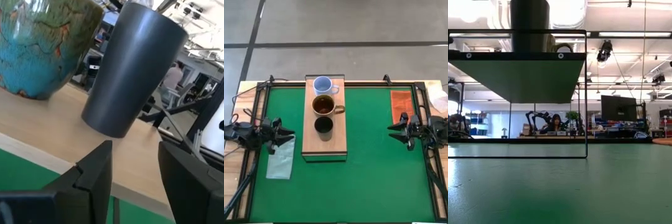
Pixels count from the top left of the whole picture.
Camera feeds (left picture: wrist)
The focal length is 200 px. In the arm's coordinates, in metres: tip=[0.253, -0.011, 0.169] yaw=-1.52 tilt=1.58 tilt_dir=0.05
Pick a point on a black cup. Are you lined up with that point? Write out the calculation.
Black cup: at (132, 69)
Going straight down, the gripper lands at: (99, 211)
Gap right in the picture ~ -0.010 m, ignoring height (the point only appears right of the landing spot because of the viewpoint)
Gap up in the picture ~ 0.112 m
Picture right, in the arm's axes = (cos(yaw), sin(yaw)) = (cos(-1.52), sin(-1.52)) = (0.051, -0.999)
Picture up, in the arm's axes = (-sin(yaw), cos(yaw)) = (0.999, 0.051)
Move = gap right * picture right + gap up * picture up = -0.010 * (0.051, -0.999) + 0.112 * (0.999, 0.051) = (0.111, 0.016) m
Target = tip + move = (0.253, -0.011) + (0.111, 0.016) = (0.364, 0.005) m
Length of the move = sqrt(0.111**2 + 0.016**2) = 0.112 m
Lined up (within 0.02 m)? 0.112 >= 0.02, so no
